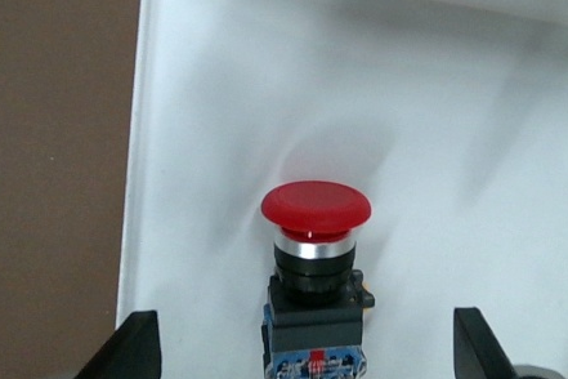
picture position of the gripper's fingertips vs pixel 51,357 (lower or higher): Higher.
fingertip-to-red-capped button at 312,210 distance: 0.035 meters.
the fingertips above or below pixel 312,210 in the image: Below.
